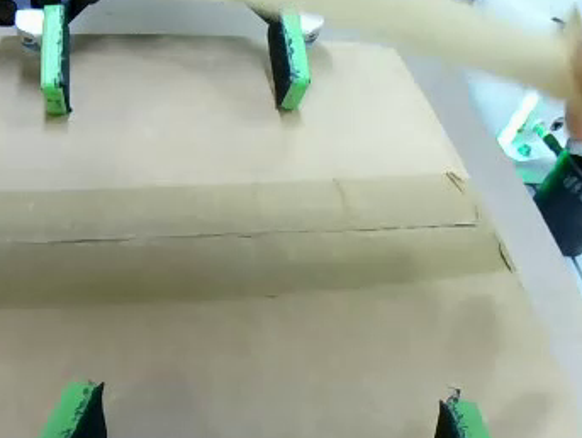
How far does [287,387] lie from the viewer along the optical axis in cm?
16.8

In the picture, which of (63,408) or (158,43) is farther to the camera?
(158,43)

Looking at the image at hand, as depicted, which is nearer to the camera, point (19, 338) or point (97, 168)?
point (19, 338)

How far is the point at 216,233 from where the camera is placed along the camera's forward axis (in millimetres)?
201

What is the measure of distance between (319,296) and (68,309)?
77 millimetres

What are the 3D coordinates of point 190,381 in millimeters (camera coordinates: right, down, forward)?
(-27, 44, 163)

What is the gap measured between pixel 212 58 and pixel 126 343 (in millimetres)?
150

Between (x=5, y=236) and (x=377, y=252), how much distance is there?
123 millimetres

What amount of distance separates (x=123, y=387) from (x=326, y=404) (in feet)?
0.19

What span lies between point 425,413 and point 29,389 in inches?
4.40

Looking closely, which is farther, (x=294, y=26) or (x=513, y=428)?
(x=294, y=26)

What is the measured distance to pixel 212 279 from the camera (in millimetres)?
188

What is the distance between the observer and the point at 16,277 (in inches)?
6.81

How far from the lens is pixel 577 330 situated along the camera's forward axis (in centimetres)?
34.9

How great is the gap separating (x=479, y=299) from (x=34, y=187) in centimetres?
15.7

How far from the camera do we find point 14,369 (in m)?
0.15

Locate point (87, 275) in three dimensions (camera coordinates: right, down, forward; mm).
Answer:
(-61, 17, 179)

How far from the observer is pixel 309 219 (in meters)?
0.21

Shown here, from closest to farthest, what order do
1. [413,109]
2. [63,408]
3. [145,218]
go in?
[63,408], [145,218], [413,109]

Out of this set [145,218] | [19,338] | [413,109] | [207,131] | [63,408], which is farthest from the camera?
[413,109]

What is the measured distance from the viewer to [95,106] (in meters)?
0.23

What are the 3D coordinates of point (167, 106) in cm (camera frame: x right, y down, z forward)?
(-4.9, -4.6, 24.1)

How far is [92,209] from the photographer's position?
0.20 meters
